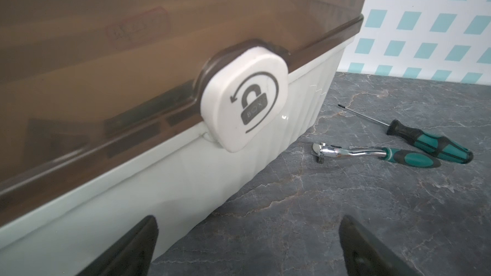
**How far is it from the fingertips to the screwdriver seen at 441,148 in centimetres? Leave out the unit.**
28.1

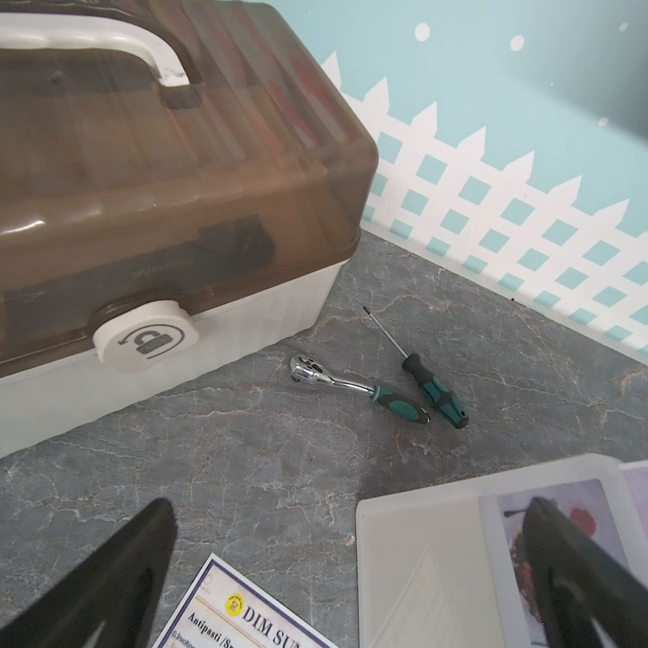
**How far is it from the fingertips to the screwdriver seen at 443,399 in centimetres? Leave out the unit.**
30.0

